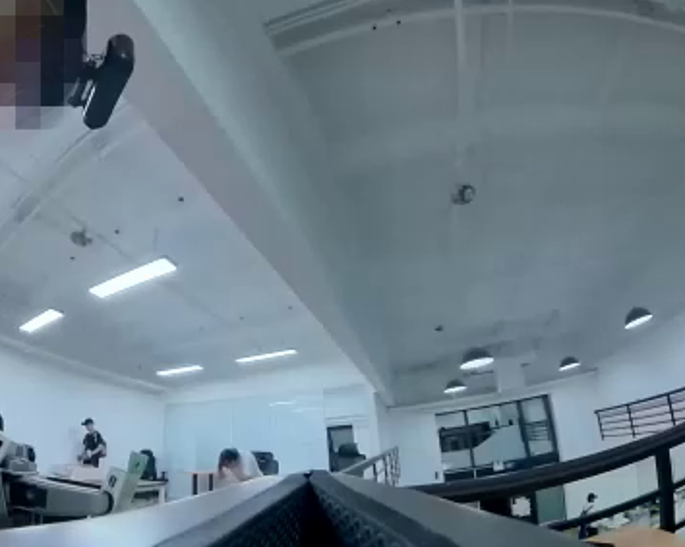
[INFO] depth to the surface at (368, 136) (centimeters): 257
[INFO] Distance (the surface at (424, 387), the surface at (343, 207)) (centimeters): 554
[INFO] depth order the surface at (105, 381) vs the surface at (405, 372) - farther: surface at (405, 372)
[INFO] range to the surface at (343, 207) (centimeters): 313
[INFO] the surface at (424, 387) camera distance (centimeters): 688
